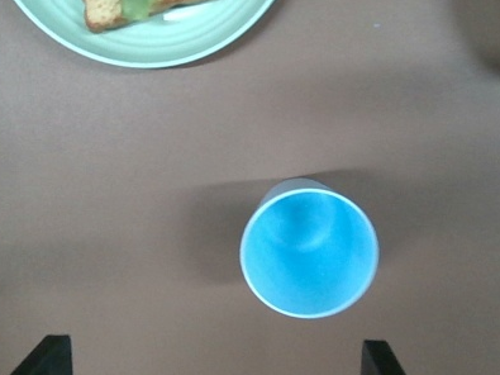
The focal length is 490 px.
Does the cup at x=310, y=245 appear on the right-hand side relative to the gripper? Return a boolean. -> true
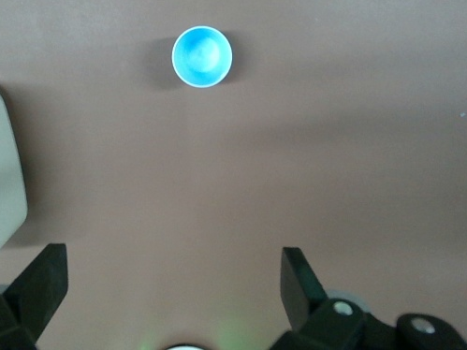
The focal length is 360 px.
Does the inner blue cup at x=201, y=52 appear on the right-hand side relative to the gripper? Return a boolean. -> true
